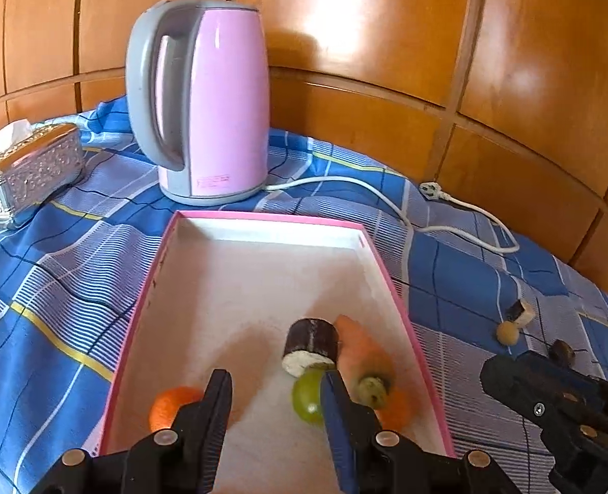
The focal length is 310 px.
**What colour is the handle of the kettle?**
Grey

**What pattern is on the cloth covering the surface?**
Plaid

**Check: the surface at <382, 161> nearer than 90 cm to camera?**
yep

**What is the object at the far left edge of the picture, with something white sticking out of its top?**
It is a tissue box.

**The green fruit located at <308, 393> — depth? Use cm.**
15.6 cm

